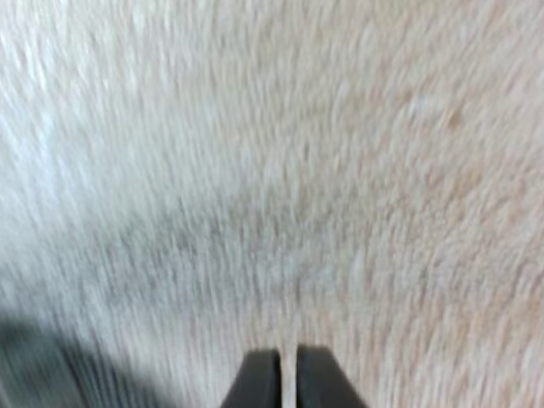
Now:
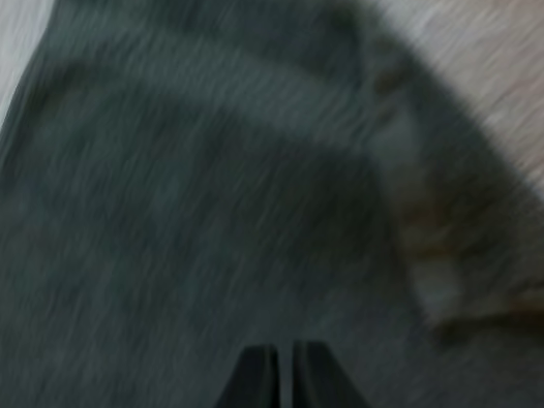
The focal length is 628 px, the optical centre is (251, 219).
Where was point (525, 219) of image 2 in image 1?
out of view
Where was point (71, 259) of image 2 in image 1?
out of view
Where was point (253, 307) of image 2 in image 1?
out of view
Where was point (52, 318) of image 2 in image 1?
out of view
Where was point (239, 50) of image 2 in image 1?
out of view
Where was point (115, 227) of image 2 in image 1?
out of view
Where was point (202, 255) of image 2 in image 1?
out of view
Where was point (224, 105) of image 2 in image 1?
out of view
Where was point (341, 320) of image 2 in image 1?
out of view
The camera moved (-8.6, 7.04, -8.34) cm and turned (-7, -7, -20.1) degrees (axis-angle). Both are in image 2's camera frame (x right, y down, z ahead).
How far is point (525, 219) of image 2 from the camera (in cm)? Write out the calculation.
In image 1: out of view, so can't triangulate
Depth ≈ 26.4 cm
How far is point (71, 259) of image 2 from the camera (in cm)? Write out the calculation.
In image 1: out of view, so can't triangulate
Depth ≈ 32.0 cm
